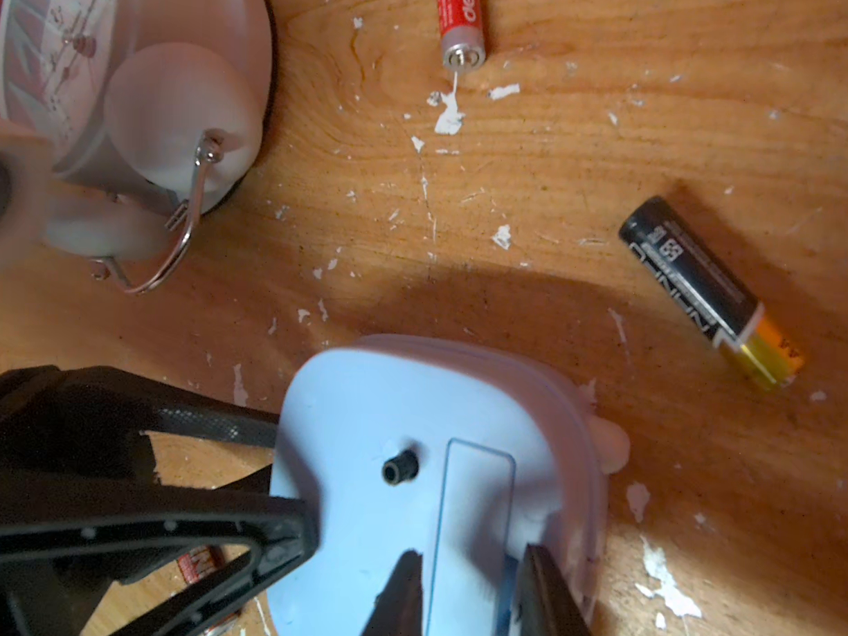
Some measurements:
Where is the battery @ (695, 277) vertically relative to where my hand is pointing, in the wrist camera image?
4.6 centimeters up
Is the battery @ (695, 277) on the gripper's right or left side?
Right
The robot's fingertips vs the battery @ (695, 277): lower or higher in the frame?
Lower
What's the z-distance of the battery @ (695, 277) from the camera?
10.8 centimeters
